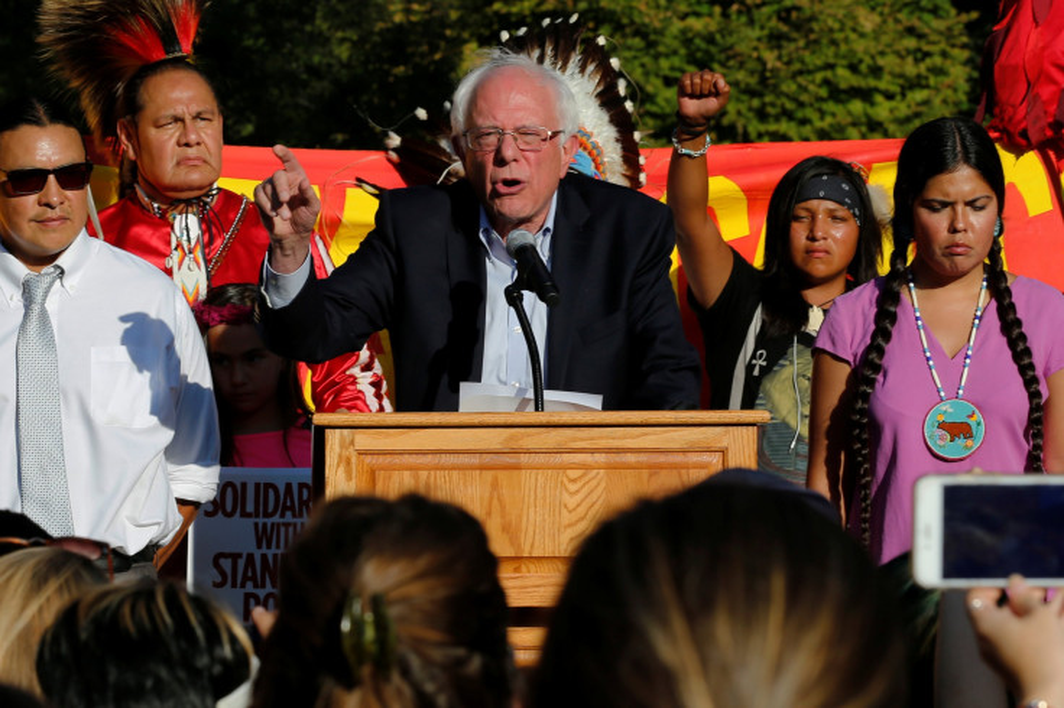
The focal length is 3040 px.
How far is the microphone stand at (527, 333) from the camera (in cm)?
687.5
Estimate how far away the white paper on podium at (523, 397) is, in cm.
694.3
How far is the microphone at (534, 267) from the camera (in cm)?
700.0
